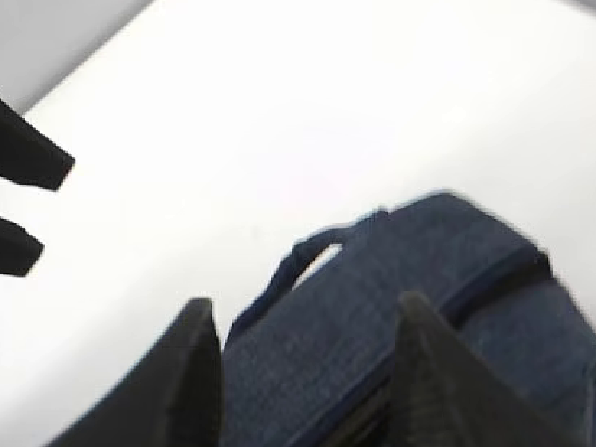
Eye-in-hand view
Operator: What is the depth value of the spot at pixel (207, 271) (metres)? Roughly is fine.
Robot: approximately 0.58 metres
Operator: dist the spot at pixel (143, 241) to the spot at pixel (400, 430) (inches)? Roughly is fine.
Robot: approximately 21 inches
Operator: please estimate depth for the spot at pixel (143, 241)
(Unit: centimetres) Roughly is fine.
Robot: approximately 63 centimetres
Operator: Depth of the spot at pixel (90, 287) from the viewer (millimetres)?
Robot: approximately 630 millimetres
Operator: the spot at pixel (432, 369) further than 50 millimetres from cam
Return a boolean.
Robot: true
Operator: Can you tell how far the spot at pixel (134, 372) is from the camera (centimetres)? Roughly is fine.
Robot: approximately 9 centimetres
